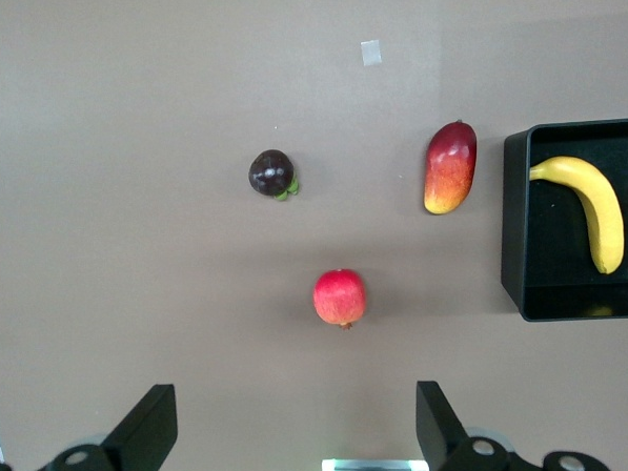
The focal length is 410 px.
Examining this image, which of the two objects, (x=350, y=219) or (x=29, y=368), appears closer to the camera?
(x=350, y=219)

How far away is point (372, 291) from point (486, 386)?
0.782 feet

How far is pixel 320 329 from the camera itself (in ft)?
2.075

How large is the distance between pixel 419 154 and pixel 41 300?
63.6 centimetres

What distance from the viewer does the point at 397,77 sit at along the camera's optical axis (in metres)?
0.545

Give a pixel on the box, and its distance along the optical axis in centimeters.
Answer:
(515, 234), 51.3 centimeters

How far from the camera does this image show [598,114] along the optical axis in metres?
0.534

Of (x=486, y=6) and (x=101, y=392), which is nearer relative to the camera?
(x=486, y=6)

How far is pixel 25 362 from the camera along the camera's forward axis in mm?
695

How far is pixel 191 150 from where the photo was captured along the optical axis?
0.591 meters

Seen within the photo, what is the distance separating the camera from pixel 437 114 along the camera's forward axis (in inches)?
21.67

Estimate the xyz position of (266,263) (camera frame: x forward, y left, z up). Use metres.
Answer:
(0.617, 0.071, -0.042)

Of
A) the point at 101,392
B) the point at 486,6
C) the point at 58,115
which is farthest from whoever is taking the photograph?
the point at 101,392

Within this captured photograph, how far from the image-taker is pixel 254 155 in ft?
1.917

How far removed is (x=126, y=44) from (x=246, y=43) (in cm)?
16.9

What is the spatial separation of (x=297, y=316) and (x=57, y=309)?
0.394 meters

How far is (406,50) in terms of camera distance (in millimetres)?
537

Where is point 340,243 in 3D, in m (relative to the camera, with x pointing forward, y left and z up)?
(0.600, -0.039, -0.012)
